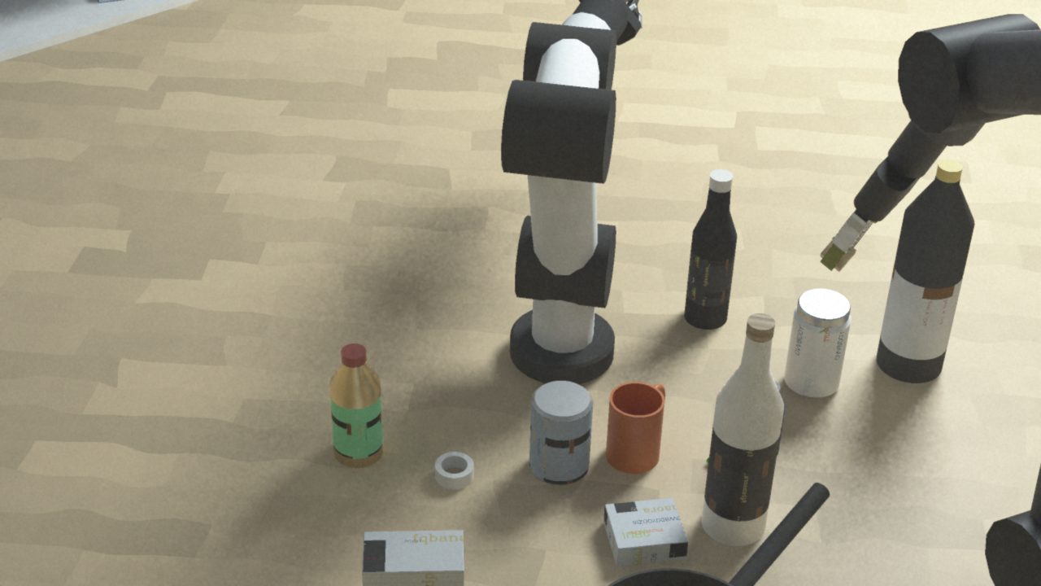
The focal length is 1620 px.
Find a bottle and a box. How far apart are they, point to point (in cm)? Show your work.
Bottle: at (712, 258), depth ≈ 216.2 cm
Box: at (645, 531), depth ≈ 187.3 cm
Difference across the image ≈ 34.0 cm
Depth difference = 216.2 − 187.3 = 28.9 cm
Straight-line distance = √(difference across the image² + depth difference²) = √(34.0² + 28.9²) = 44.6 cm
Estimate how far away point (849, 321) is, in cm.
206.7
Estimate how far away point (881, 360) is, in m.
2.165
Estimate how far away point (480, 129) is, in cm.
265.1
